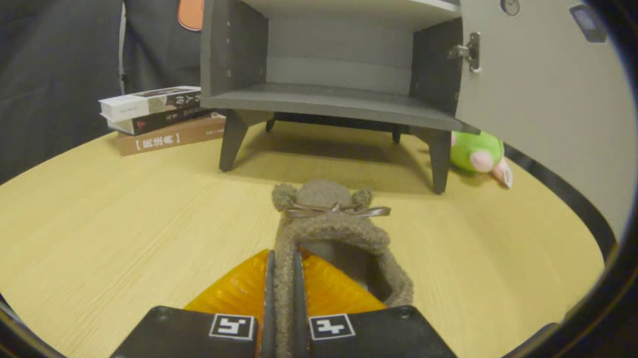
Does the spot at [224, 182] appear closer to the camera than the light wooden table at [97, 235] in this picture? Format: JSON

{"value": false}

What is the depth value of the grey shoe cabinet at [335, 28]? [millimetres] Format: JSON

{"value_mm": 424}

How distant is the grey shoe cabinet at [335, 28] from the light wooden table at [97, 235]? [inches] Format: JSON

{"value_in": 22.8}

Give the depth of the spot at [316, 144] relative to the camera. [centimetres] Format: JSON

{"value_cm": 52.1}

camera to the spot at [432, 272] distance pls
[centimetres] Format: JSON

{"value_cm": 20.7}

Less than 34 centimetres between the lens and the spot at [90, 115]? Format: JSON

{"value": false}

